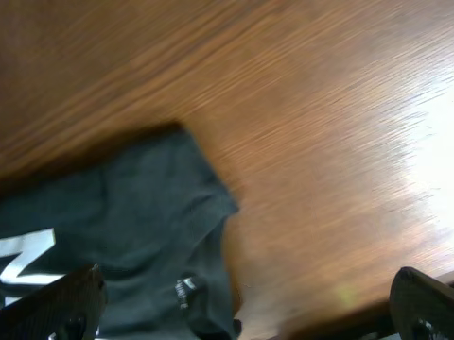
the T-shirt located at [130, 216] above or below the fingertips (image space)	Above.
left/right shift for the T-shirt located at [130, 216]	Left by 108 mm.
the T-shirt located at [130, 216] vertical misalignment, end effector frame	Down by 83 mm.
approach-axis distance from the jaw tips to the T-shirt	162 mm.
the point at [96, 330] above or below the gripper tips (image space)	Below.
